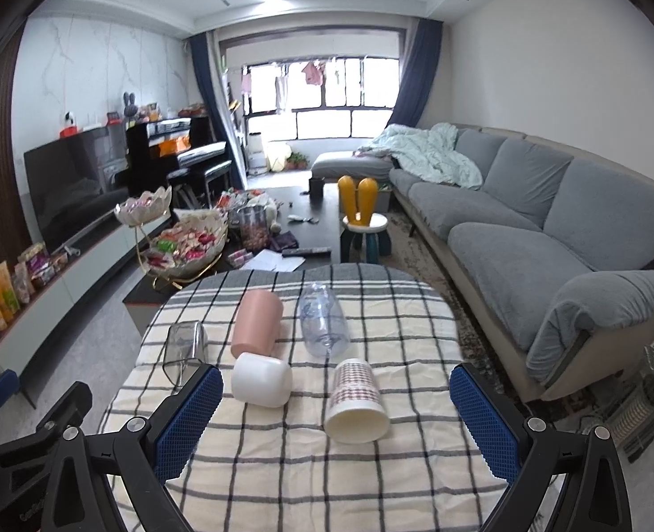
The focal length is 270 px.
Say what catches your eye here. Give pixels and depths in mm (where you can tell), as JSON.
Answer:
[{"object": "clear square glass", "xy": [185, 344]}, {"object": "grey sofa", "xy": [532, 231], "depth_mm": 1059}, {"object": "small stool", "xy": [368, 235], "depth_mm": 1532}]

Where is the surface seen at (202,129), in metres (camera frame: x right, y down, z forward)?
(-1.596, -1.776, 2.960)

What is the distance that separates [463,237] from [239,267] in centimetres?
87.0

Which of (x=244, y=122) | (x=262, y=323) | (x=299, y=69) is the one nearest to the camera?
(x=262, y=323)

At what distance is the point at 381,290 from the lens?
54.4cm

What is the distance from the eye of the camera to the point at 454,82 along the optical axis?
2530mm

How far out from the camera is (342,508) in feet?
0.667

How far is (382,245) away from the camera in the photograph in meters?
1.650

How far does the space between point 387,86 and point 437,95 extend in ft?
4.749

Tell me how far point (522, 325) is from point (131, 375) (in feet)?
2.996

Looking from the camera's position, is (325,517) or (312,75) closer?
(325,517)

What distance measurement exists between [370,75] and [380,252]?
372.3 centimetres

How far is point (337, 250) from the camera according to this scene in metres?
0.894

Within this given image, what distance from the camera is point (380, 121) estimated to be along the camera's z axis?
424.1cm

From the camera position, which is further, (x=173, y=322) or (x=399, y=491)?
(x=173, y=322)

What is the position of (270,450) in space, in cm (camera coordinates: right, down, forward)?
(-7.0, 21.7, 26.9)

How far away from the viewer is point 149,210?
0.627 metres

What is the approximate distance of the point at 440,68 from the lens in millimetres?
2550
